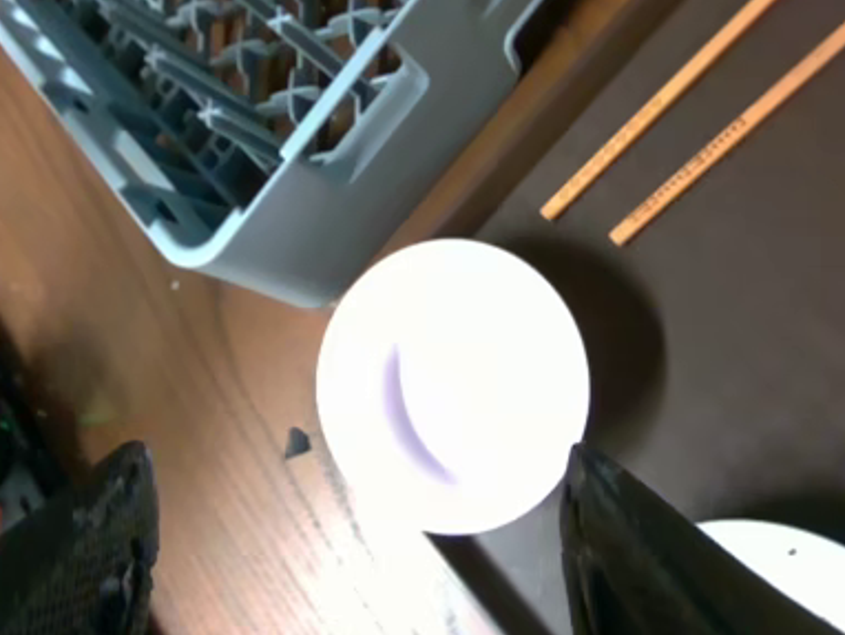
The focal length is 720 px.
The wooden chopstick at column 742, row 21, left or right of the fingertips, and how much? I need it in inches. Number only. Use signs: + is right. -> 6.6
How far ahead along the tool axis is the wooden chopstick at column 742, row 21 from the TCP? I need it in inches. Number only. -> 9.9
